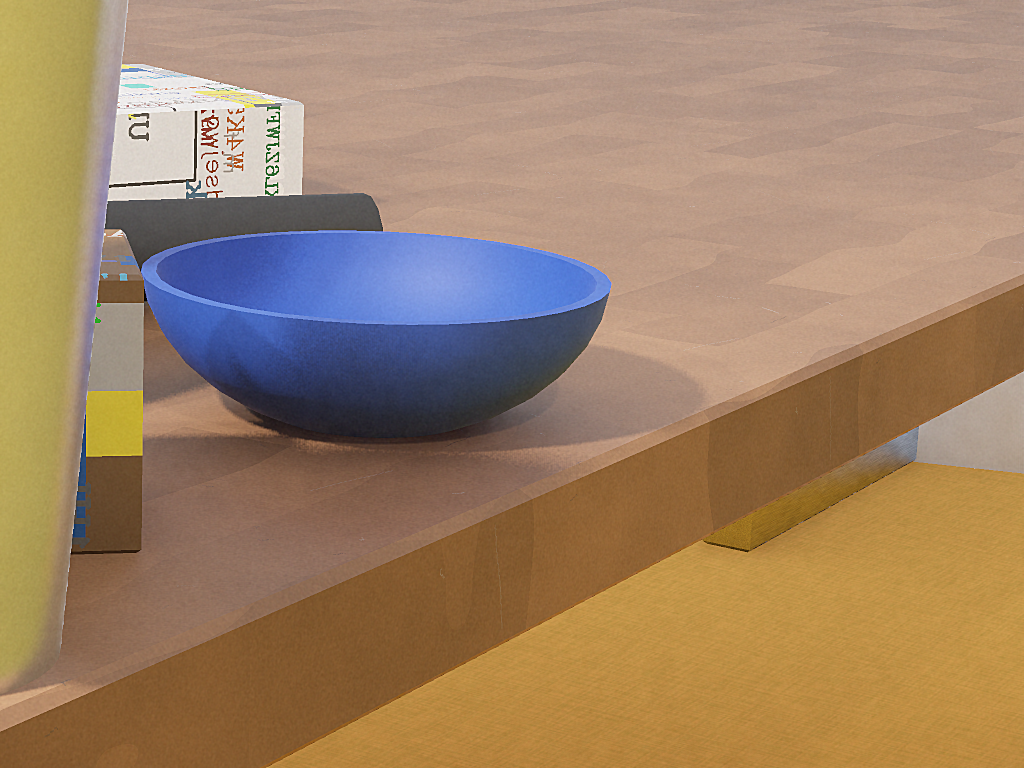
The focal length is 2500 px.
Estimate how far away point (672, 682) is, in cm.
225.9
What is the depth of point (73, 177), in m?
0.34
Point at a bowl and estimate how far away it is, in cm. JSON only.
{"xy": [368, 356], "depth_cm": 47.4}
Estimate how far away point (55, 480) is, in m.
0.36
